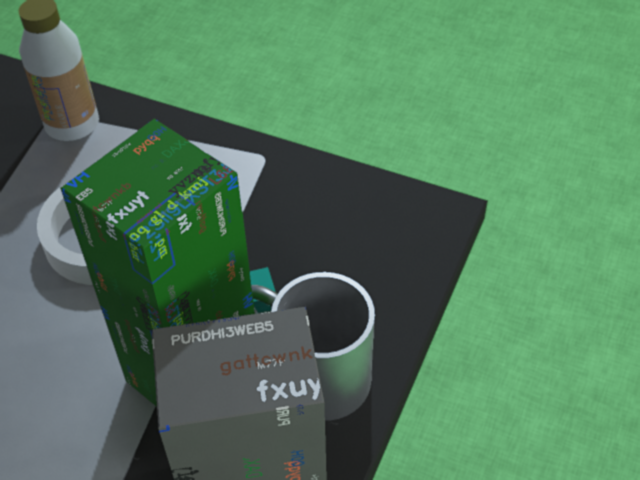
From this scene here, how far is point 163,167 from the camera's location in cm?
53.2

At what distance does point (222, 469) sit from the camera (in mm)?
529

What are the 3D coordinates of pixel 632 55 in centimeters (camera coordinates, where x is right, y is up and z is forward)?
(61.7, 36.4, 189.4)

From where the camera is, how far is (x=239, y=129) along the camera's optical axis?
0.848m

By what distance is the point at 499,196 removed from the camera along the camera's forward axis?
65.64 inches

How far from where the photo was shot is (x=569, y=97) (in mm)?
1822

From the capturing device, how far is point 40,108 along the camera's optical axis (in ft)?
2.683

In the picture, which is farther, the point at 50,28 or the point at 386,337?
the point at 50,28

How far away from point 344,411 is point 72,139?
0.358 meters

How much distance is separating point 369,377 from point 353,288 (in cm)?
6.8

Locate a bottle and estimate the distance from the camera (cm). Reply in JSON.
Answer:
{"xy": [56, 72], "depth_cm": 78.0}

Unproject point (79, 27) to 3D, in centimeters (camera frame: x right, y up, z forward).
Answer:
(-49.6, 43.9, 197.9)

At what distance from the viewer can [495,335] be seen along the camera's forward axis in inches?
58.55

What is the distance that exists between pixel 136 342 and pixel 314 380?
158 millimetres

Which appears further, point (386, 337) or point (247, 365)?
point (386, 337)

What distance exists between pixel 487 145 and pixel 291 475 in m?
1.276

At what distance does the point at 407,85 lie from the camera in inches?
72.86

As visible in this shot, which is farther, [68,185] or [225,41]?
[225,41]
